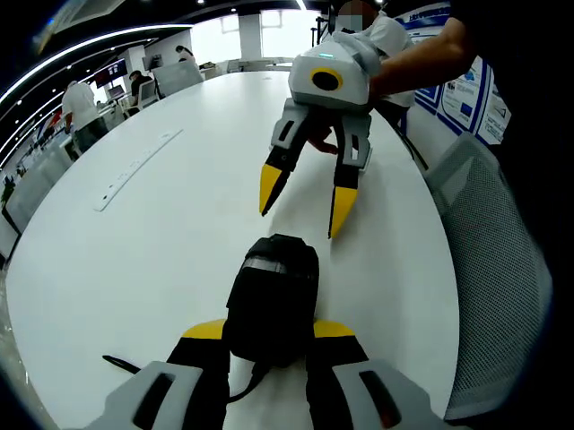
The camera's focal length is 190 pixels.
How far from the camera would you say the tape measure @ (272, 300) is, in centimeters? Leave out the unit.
8.4
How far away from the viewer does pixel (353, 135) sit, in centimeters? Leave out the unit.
16.5
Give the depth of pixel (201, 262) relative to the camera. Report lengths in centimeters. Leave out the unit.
18.8
